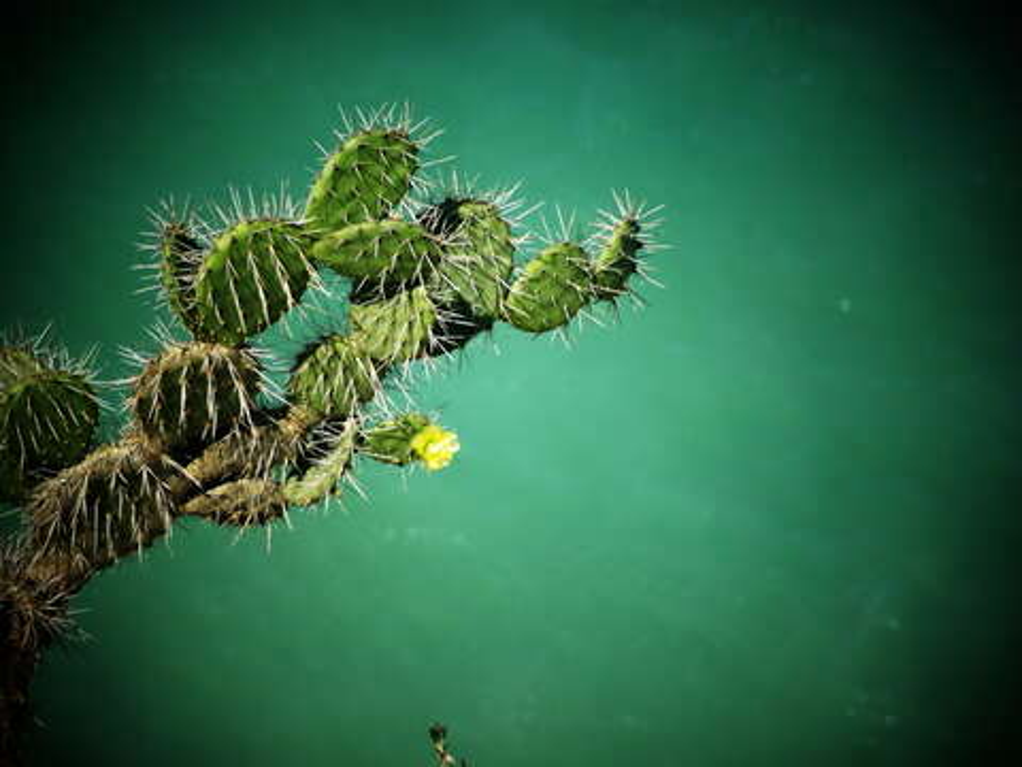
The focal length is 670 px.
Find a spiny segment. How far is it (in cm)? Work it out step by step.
Position in the image: (101, 508)
Opposite edges: (33, 546), (171, 467)
Size in pixels = sqrt((171 - 33)^2 + (546 - 467)^2) = 159 px
Actual size: about 16.0 cm
Distance from the camera = focal length * actual size / size in pixels = 670 * 16.0 / 159 = 67.4 cm
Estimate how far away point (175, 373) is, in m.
0.64
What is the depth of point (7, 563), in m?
0.72
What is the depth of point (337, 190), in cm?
74.2
